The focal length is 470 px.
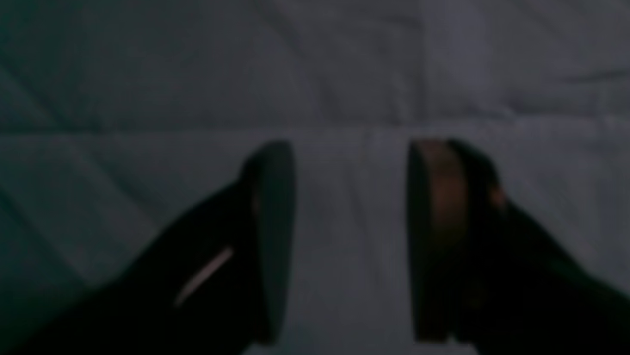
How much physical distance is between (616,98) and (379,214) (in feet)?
0.354

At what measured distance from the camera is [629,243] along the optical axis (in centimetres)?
17.5

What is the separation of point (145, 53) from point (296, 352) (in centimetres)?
12.7

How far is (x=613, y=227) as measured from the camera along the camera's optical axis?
0.577ft

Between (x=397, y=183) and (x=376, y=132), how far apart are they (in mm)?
22

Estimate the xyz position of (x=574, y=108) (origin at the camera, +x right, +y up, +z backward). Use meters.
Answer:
(0.105, 0.028, -0.182)

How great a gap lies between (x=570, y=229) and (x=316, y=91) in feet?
0.375

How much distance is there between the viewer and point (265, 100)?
185 millimetres

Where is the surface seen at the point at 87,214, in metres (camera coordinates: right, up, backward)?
(-0.084, -0.014, -0.185)

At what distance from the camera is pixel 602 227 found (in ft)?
0.577

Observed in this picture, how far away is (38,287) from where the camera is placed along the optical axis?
7.23 inches

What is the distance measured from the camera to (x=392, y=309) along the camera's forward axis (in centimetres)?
17.8

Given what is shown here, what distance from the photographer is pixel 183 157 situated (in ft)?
0.606

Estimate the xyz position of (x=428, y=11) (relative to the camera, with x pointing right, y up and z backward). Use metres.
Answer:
(0.045, 0.065, -0.186)

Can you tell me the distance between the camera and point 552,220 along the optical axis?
17.7 cm

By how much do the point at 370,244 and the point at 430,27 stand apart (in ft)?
0.291

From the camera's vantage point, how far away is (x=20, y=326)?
183mm

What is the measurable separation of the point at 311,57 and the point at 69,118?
0.305ft
